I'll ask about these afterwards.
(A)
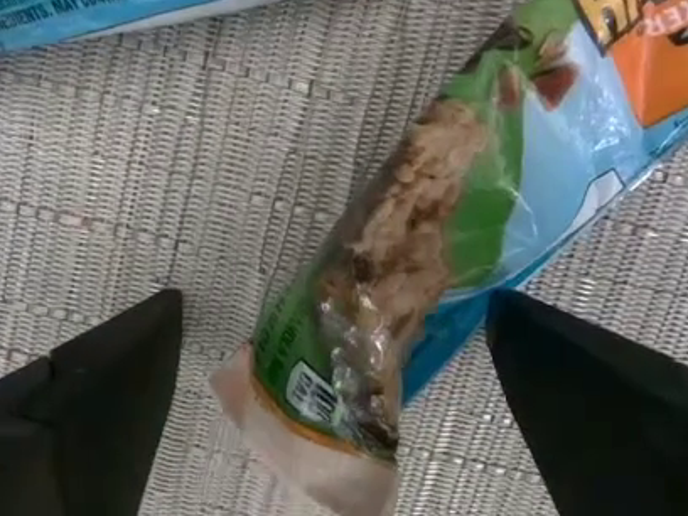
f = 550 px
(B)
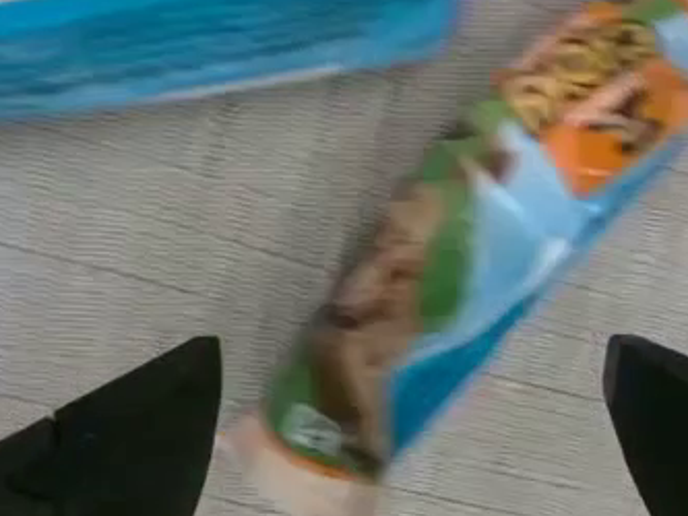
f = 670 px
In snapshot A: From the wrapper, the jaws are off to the left as seen in the photo.
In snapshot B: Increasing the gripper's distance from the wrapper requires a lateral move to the left.
